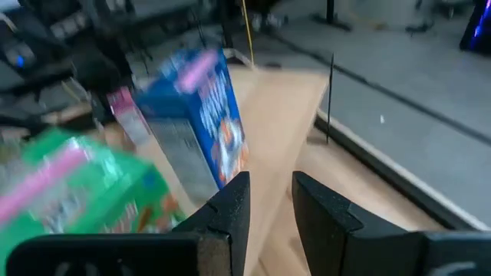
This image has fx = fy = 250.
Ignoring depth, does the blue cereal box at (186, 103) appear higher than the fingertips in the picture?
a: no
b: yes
b
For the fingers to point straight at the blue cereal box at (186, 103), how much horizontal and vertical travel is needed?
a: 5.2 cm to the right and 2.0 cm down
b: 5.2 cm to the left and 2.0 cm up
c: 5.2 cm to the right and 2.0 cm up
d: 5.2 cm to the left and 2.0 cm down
b
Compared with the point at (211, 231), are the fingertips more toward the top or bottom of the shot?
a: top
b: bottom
a
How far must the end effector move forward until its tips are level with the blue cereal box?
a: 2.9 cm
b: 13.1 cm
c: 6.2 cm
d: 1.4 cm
c
